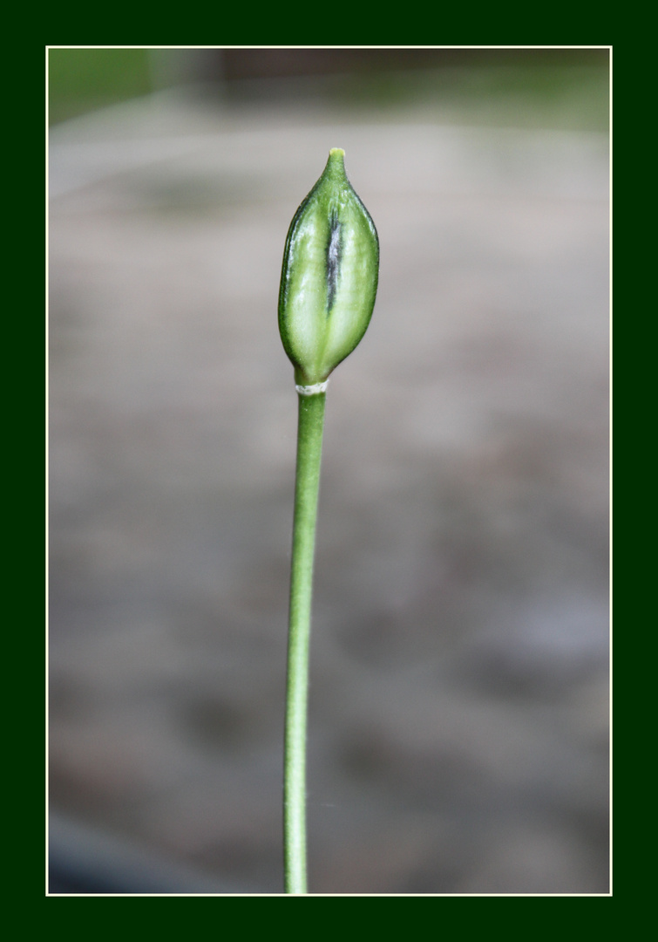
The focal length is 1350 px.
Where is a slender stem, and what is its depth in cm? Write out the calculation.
Position in the image: (298, 634)
Edges: (291, 890), (309, 397)
Size in pixels = √((309 - 291)² + (890 - 397)²) = 493 px
Actual size ≈ 8.0 cm
Distance = focal length · actual size / size in pixels = 1350 · 8.0 / 493 = 21.9 cm
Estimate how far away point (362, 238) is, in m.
0.209
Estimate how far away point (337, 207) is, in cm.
20.7
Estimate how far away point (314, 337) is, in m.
0.215
